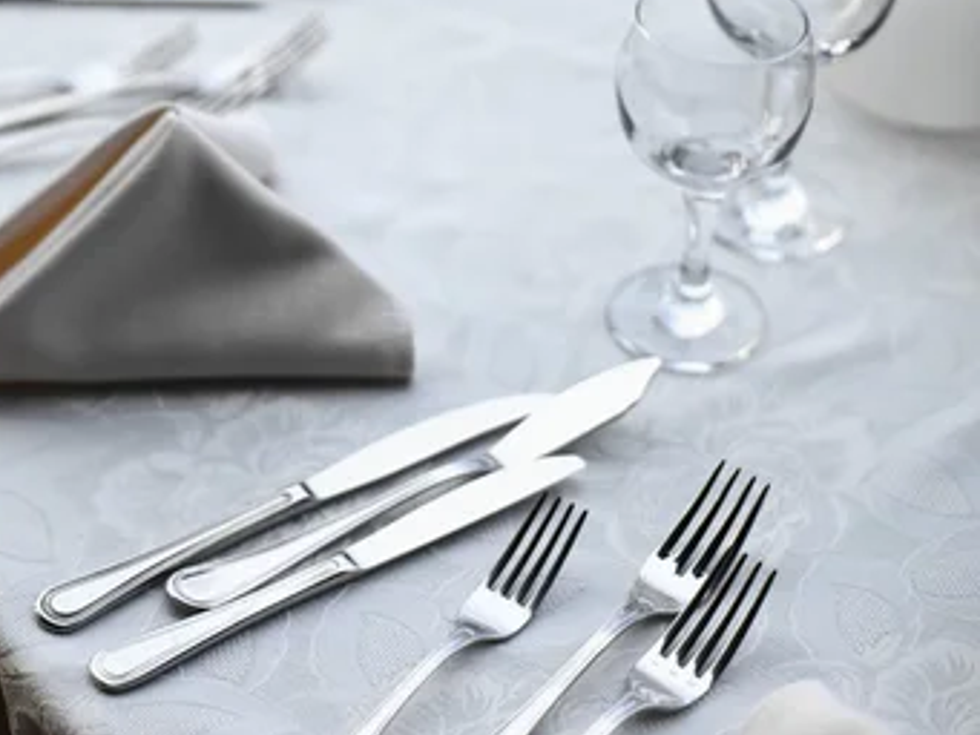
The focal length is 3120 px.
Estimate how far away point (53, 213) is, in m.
1.187
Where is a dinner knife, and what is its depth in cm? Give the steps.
Location: (294, 498)
Endpoints: (41, 618), (541, 394)
Span in the image = sqrt((541 - 41)^2 + (618 - 394)^2) = 548 px
Physical span: about 19.6 cm
Depth = focal length * physical span / span in the image = 3120 * 19.6 / 548 = 111.6 cm
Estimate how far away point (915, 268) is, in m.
1.234
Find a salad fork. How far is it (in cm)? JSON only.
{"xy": [639, 696], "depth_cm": 104.3}
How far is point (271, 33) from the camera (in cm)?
135.7
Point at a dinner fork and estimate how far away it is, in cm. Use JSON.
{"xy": [116, 90], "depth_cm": 130.7}
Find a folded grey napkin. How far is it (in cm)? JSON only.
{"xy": [156, 279], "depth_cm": 117.2}
